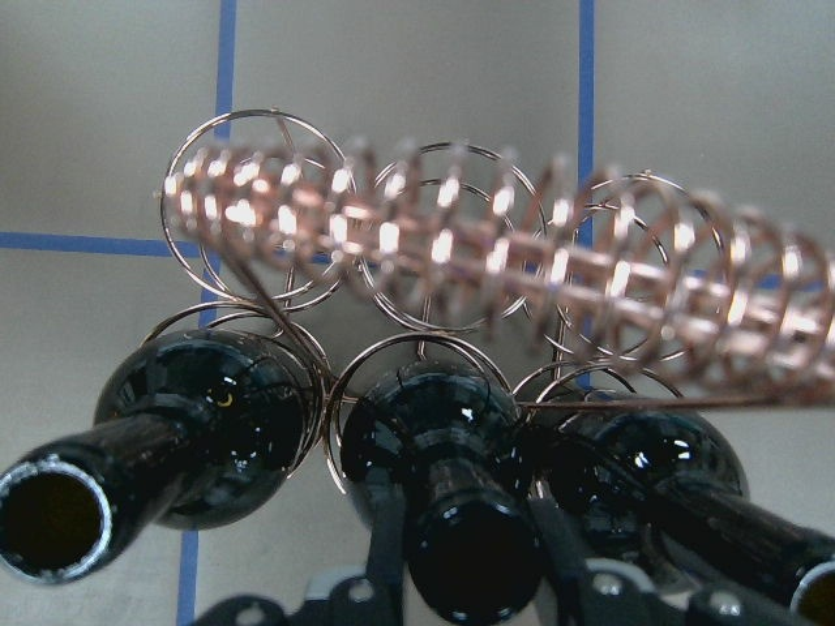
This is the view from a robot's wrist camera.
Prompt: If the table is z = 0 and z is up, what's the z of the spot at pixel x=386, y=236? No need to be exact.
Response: Its height is 0.22 m.

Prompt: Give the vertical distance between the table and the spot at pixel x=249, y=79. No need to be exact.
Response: Its height is 0.00 m.

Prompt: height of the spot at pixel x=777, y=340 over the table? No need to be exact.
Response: Its height is 0.24 m.

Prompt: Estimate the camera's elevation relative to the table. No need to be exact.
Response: It's 0.38 m up.

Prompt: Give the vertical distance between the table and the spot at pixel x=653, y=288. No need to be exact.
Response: Its height is 0.21 m.

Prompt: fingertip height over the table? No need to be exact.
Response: I'd estimate 0.22 m.

